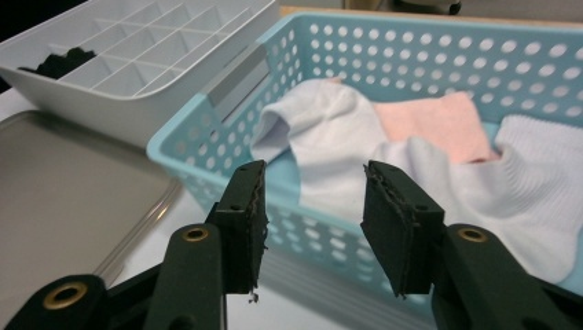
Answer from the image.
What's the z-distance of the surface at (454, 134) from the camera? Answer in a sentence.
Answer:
It's roughly 241 mm from the lens.
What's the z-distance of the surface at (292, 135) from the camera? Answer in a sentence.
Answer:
It's roughly 253 mm from the lens.
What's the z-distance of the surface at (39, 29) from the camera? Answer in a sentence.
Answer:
It's roughly 401 mm from the lens.
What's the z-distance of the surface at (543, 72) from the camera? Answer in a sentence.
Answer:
It's roughly 226 mm from the lens.
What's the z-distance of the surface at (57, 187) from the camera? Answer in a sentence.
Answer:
It's roughly 294 mm from the lens.
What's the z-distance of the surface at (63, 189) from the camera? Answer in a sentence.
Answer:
It's roughly 292 mm from the lens.
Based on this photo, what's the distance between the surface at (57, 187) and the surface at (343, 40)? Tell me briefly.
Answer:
About 316 mm.
